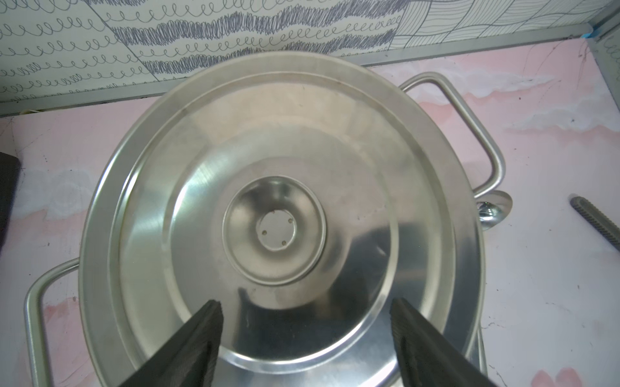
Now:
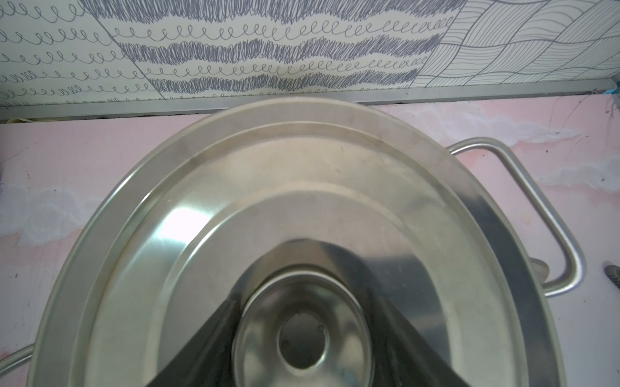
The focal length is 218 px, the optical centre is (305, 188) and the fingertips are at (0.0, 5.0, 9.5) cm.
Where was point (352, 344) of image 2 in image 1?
[312, 225]
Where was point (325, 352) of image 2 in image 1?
[293, 235]
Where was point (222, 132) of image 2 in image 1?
[206, 86]
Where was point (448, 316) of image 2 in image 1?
[387, 203]
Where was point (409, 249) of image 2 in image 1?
[357, 159]
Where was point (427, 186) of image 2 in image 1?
[375, 113]
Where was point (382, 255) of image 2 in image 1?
[335, 164]
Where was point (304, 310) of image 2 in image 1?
[276, 208]
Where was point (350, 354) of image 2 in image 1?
[310, 232]
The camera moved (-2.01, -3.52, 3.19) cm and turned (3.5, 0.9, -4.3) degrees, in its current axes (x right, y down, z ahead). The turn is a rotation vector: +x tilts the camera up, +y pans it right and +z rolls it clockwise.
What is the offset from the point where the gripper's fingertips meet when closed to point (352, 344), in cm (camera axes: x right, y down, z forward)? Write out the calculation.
Same point in image 1: (312, 225)
Lens distortion: small
With the camera's turn undone = (312, 225) rotated by (-3.5, -0.9, 4.3) degrees = (305, 239)
Shift in y = 239 − 344 = -105 px
Pixels from centre = 239 − 188 = 51 px
Depth = (focal length × move down − pixels from centre × move ahead) / shift = (218 × (-3.52) − 51 × 3.19) / (-105) = (-767.36 − 162.69) / (-105) = -930.05 / (-105) = 8.9 cm
Right of the camera ≈ 1.9 cm
Down from the camera ≈ 6.0 cm
Offset = (right, down, depth) − fingertips = (1.9, 6.0, 8.9) − (0.0, 5.0, 9.5) = (1.9, 1.0, -0.6) cm
Would the fingertips close on that exact spot? yes
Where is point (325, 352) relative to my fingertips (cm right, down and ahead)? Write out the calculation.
Same point in image 1: (293, 235)
Lens distortion: small
With the camera's turn undone = (293, 235) rotated by (-3.5, -0.9, 4.3) degrees = (285, 248)
Shift in y = 248 − 352 = -104 px
Pixels from centre = 248 − 188 = 60 px
Depth = (focal length × move down − pixels from centre × move ahead) / shift = (218 × (-3.52) − 60 × 3.19) / (-104) = (-767.36 − 191.4) / (-104) = -958.76 / (-104) = 9.2 cm
Right of the camera ≈ 0.8 cm
Down from the camera ≈ 6.5 cm
Offset = (right, down, depth) − fingertips = (0.8, 6.5, 9.2) − (0.0, 5.0, 9.5) = (0.8, 1.5, -0.3) cm
Would the fingertips close on that exact spot? maybe
